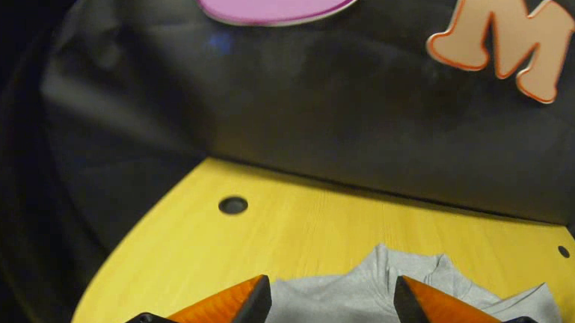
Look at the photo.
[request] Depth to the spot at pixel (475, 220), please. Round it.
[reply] 0.38 m from the camera.
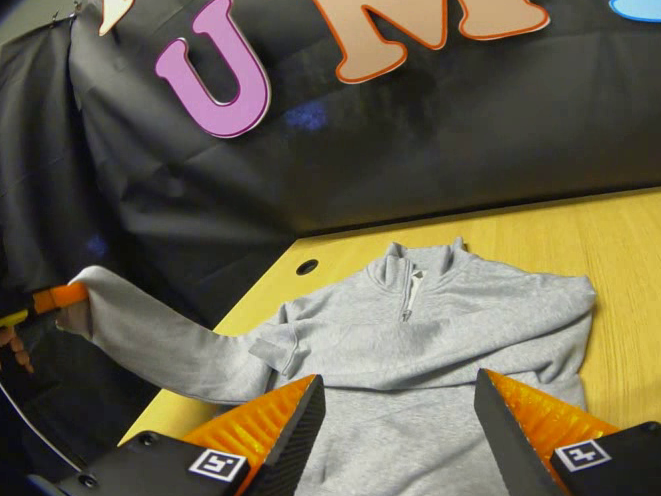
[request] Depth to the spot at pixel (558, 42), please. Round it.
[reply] 0.30 m from the camera.
